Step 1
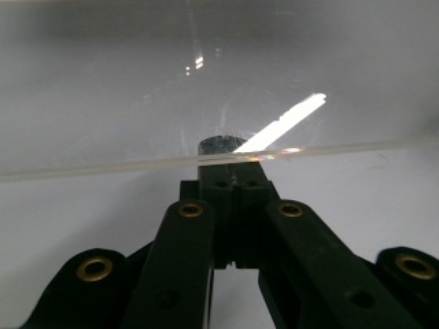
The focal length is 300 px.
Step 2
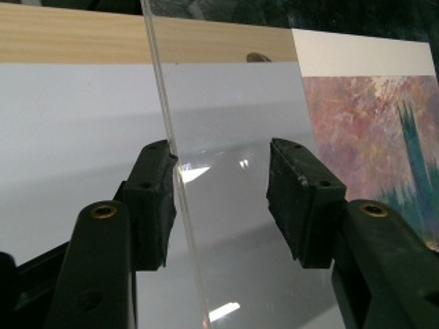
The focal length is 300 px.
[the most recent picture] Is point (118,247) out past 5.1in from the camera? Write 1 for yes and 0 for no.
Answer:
0
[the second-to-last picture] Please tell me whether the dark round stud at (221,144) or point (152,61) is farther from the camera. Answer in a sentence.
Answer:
Point (152,61) is the farther one.
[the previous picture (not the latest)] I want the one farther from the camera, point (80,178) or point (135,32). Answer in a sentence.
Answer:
Point (135,32) is the more distant one.
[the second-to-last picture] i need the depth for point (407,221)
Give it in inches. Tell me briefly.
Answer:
Close to 6.0in.
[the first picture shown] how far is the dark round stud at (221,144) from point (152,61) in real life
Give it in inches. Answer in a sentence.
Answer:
I get 2.5in.
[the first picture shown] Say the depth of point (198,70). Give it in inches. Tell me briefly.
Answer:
Roughly 6.2in from the viewpoint.
